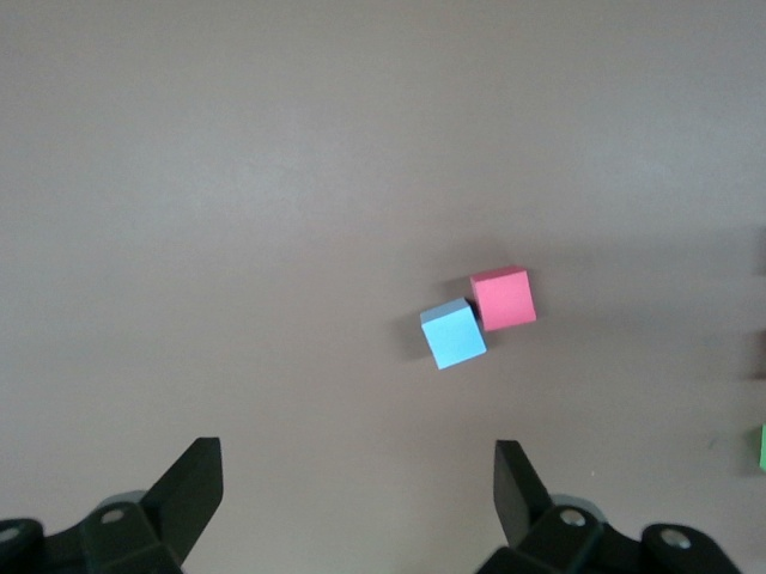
The axial distance from the jaws to the cube at x=450, y=328 is 38.0 cm.
As shown by the wrist cam, the gripper reaches the pink block in aim by moving up.
Ignoring sideways offset, the pink block is ahead of the fingertips along the gripper's axis by 37.6 cm.
